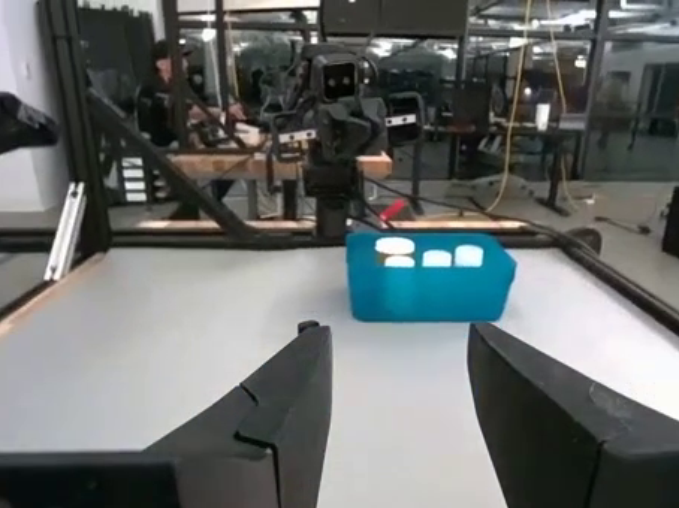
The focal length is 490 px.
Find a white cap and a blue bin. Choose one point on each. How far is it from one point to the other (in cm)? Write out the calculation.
White cap: pixel (468, 253), depth ≈ 60.2 cm
Blue bin: pixel (422, 293), depth ≈ 54.4 cm
Gap across the image ≈ 7.9 cm
Depth gap = 60.2 − 54.4 = 5.8 cm
Straight-line distance = √(gap across the image² + depth gap²) = √(7.9² + 5.8²) = 9.8 cm
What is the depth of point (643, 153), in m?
4.72
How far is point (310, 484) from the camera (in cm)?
7.9
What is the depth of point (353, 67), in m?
0.57
